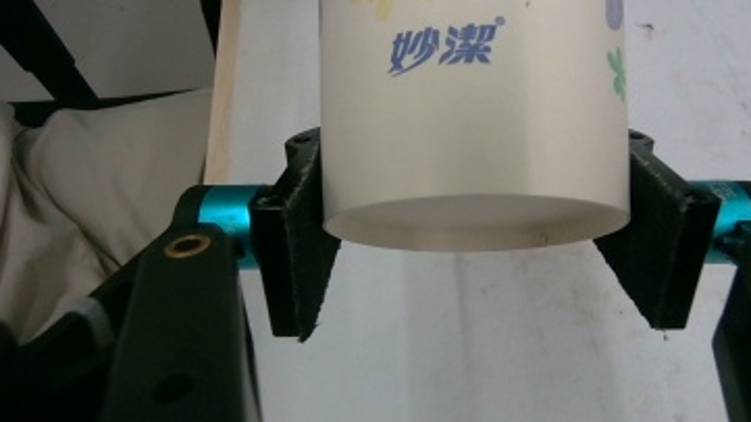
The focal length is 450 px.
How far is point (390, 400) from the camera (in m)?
0.19
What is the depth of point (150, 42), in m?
1.07
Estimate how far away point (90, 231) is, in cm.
37.5
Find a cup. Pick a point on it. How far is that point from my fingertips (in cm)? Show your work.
Where the fingertips would meet: at (463, 208), depth ~ 11.2 cm
Cup: at (471, 90), depth ~ 6.9 cm
Forward = object depth - fingertip depth = 6.9 - 11.2 = -4.3 cm
Right of the fingertips ~ -0.2 cm
Down from the fingertips ~ -2.1 cm
Total distance = sqrt(forward**2 + right**2 + down**2) = sqrt((-4.3)**2 + (-0.2)**2 + (-2.1)**2) = 4.8 cm
